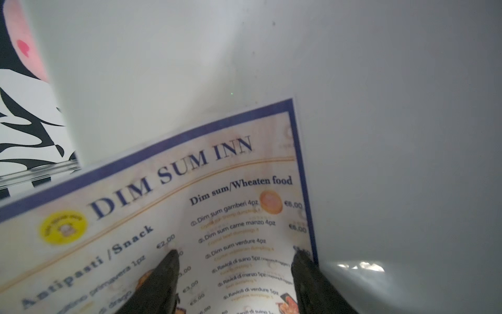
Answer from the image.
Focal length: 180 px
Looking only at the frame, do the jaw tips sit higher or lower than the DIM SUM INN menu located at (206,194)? Lower
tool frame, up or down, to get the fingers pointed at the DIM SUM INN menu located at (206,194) Up
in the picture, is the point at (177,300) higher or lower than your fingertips Lower
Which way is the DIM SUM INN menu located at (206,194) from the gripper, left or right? Left
